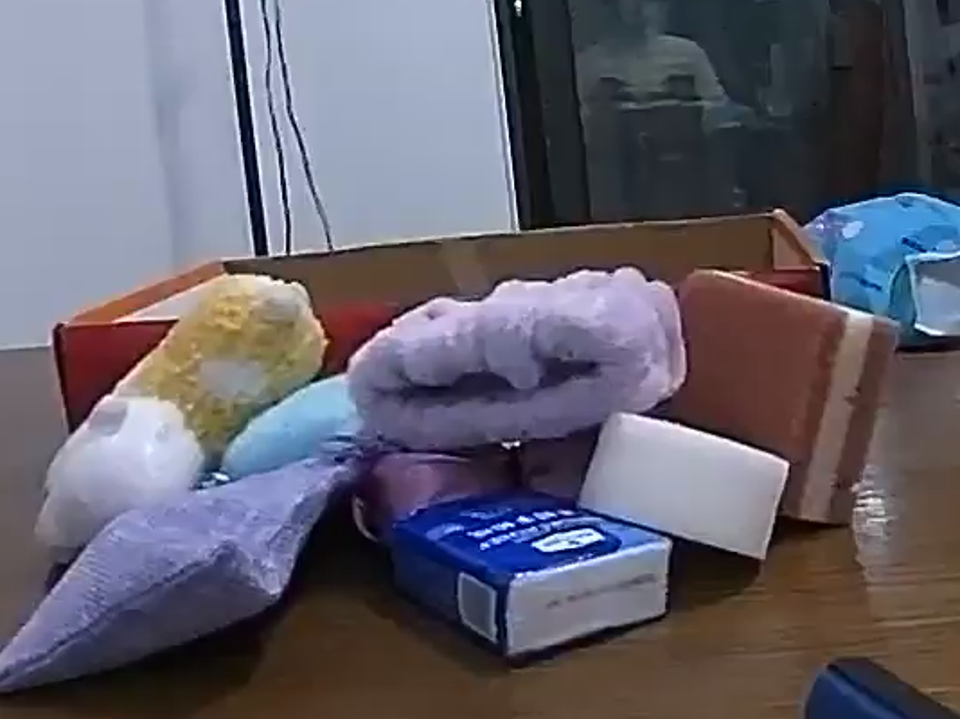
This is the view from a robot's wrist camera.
**If this image were a map with north pointing down, which of the white sponge block near column 675, row 480 or the fuzzy purple roll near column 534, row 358 would lie further north?**
the white sponge block

**For the white sponge block near column 675, row 480 to have a larger x coordinate than the blue tissue pack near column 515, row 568, which way must the x-axis increase across the image: right or left?**
right

**Poking the blue tissue pack so it drifts away from the white sponge block near column 675, row 480: right or left side, as the camera sees it?**
right

